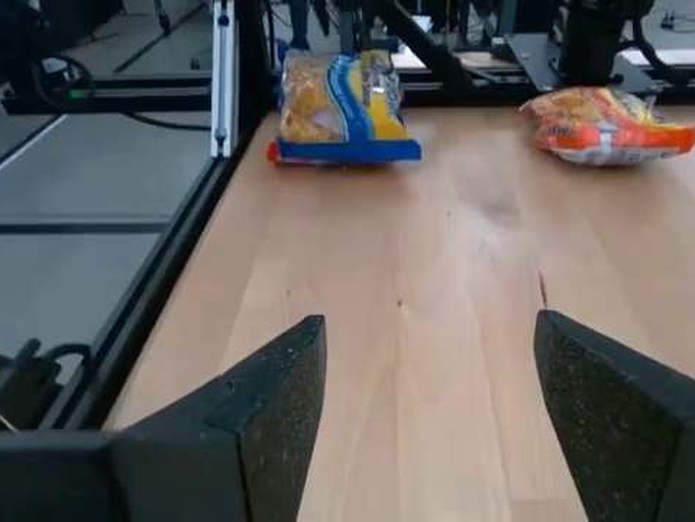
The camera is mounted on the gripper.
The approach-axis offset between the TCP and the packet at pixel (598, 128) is 29.6 centimeters.
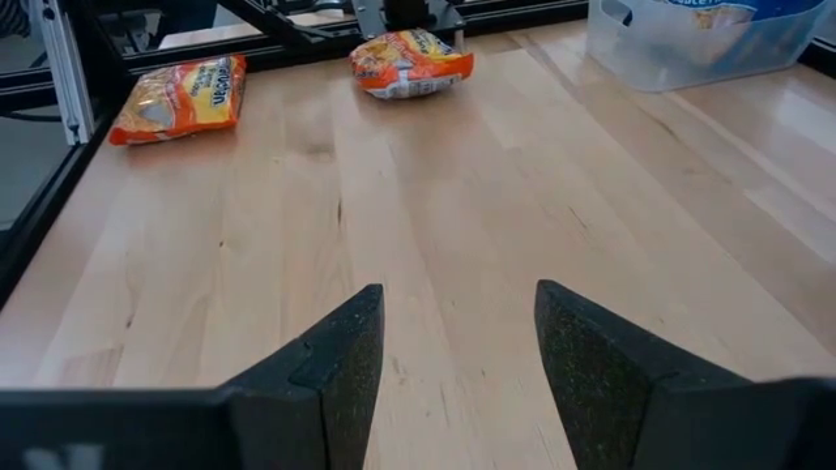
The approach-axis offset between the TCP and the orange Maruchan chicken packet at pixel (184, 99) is 33.2 centimeters.
